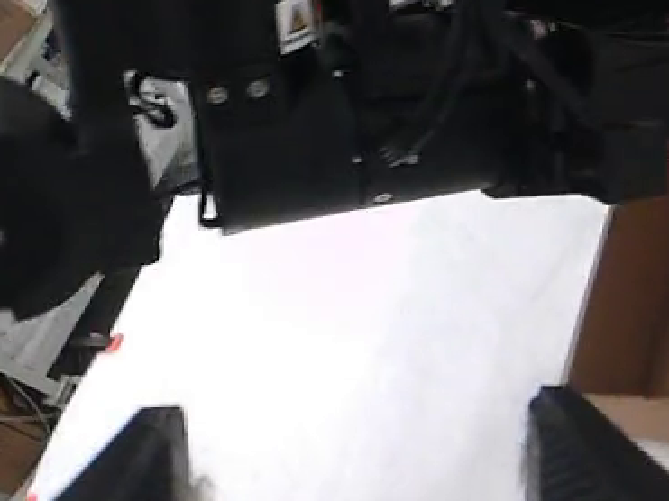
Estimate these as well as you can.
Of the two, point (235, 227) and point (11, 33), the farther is point (11, 33).
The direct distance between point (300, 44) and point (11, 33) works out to two hundred thirty-nine centimetres.
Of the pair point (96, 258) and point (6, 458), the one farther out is point (6, 458).
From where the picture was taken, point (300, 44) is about twenty-seven centimetres away.
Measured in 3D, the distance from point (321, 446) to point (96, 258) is twenty-six centimetres.
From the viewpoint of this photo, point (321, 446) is fifty-three centimetres away.
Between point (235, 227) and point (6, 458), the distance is two hundred thirty-four centimetres.
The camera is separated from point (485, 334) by forty-eight centimetres.
